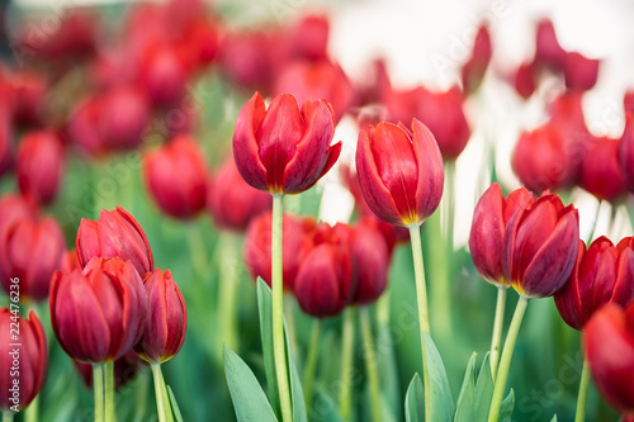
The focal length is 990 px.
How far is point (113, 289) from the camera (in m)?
0.520
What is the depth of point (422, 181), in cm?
54.8
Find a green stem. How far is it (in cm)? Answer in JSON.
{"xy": [506, 359], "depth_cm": 53.0}
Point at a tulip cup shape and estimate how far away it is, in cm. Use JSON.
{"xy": [284, 143], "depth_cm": 55.5}
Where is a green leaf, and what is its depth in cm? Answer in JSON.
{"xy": [268, 341], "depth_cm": 58.4}
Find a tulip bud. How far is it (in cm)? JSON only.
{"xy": [400, 172], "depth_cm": 54.8}
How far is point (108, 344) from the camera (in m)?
0.521
